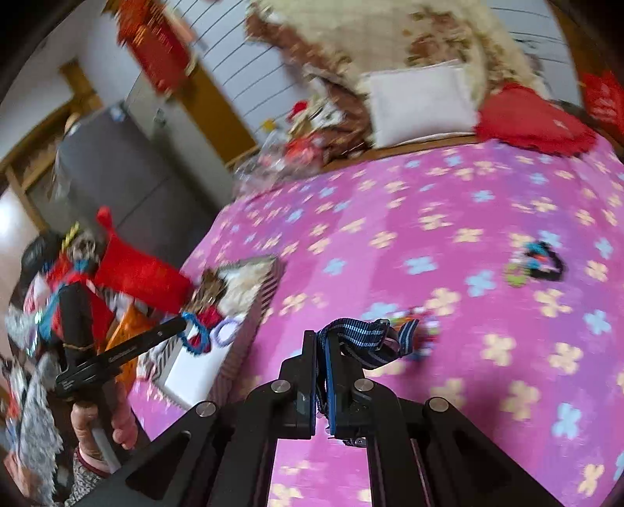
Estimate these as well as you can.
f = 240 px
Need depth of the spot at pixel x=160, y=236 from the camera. Depth: 1249 mm.
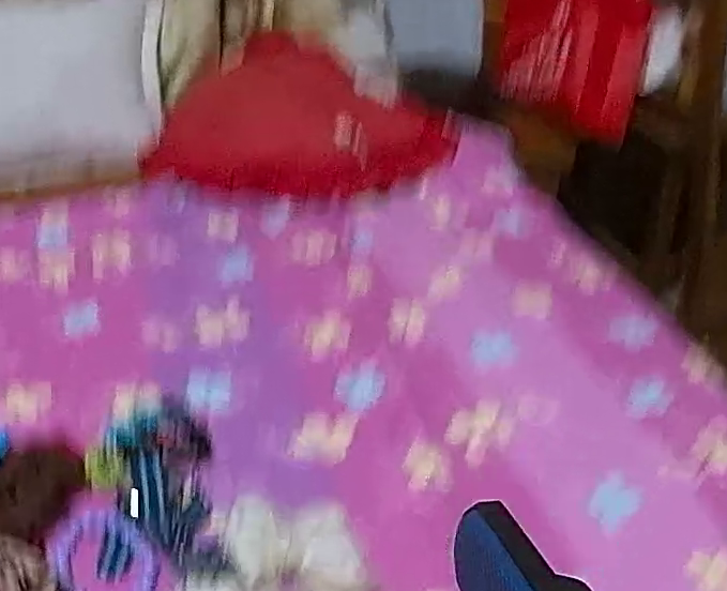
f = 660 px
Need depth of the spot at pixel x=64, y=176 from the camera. Depth: 906 mm.
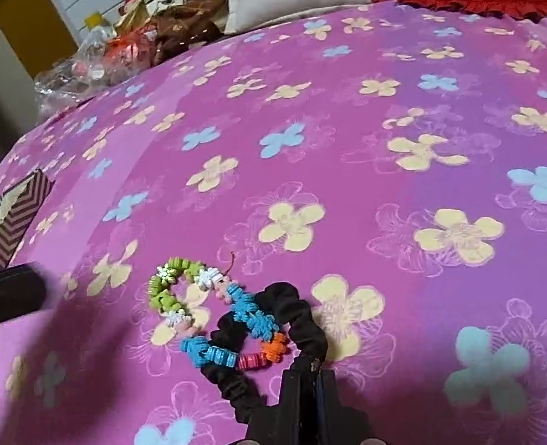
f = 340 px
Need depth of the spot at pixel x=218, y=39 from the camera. Depth: 843 mm.
